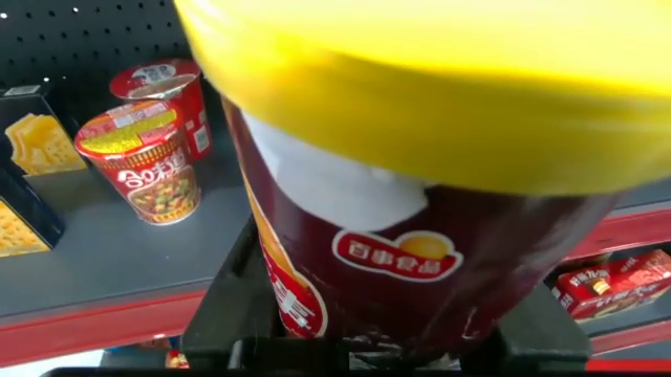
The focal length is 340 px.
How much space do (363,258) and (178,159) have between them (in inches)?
12.70

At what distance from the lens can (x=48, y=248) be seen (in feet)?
1.126

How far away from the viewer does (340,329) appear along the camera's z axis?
0.213 feet

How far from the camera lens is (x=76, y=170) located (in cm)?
43.4

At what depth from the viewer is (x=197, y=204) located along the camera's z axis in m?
0.383

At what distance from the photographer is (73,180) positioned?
41.9 centimetres

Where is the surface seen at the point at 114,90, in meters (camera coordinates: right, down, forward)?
(-0.234, -0.109, 0.368)

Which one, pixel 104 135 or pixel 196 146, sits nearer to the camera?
pixel 104 135

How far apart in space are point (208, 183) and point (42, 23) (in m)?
0.255

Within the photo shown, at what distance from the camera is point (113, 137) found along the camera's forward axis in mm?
304

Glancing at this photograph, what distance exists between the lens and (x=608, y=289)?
640 millimetres

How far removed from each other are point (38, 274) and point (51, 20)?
283 mm

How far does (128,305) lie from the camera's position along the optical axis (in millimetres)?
308

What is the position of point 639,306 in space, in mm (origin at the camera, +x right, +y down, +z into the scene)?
(625, 232, 731)

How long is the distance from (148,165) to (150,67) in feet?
0.555

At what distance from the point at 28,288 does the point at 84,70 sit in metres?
0.270

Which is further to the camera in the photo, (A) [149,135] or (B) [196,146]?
(B) [196,146]

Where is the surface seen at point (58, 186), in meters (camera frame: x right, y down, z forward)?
(-0.328, -0.008, 0.412)

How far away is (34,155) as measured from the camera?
0.408 m

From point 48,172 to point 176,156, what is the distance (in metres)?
0.229
